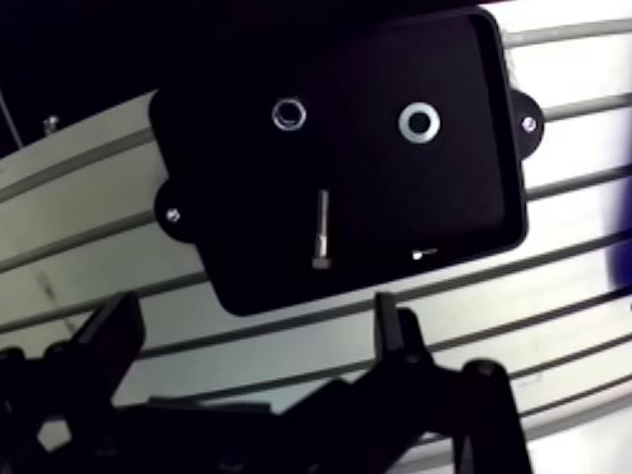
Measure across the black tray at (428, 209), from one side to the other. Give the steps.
Real span ≈ 15.1 cm
Edge pixels: (315, 36), (376, 282)
Span in pixels = √((376 - 315)² + (282 - 36)²) = 253 px
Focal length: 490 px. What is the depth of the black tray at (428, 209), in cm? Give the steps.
Depth = focal length × real span / span in pixels = 490 × 15.1 / 253 = 29.2 cm
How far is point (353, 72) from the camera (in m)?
0.256
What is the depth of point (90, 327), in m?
0.138
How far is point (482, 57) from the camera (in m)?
0.254
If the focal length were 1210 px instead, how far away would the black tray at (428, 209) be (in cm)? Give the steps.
Depth = focal length × real span / span in pixels = 1210 × 15.1 / 253 = 72.2 cm
